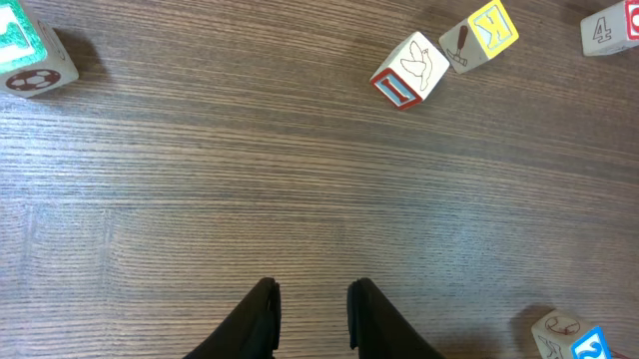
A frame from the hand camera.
How big is the gap between the gripper tips and the bird cube at pixel (409, 74)? -> approx. 14.3 cm
